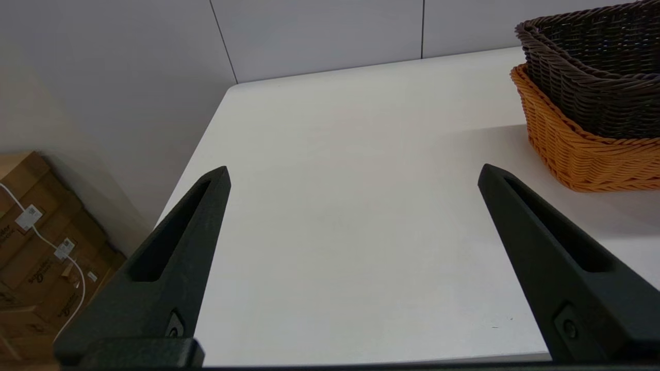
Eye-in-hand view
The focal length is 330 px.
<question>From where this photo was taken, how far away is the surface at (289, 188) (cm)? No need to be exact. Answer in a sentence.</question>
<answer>The surface at (289, 188) has a depth from the camera of 44 cm.</answer>
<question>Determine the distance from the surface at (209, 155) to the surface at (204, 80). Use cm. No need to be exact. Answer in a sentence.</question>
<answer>The segment joining the surface at (209, 155) and the surface at (204, 80) has a length of 30 cm.</answer>
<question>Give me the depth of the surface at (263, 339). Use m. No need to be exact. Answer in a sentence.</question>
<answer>Looking through the camera, the surface at (263, 339) is about 0.29 m away.</answer>
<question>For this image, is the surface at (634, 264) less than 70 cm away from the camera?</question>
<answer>yes</answer>
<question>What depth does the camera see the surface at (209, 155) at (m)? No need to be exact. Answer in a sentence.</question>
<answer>Along the camera's viewing axis, the surface at (209, 155) is 0.52 m out.</answer>
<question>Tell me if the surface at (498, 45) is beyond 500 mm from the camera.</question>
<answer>yes</answer>
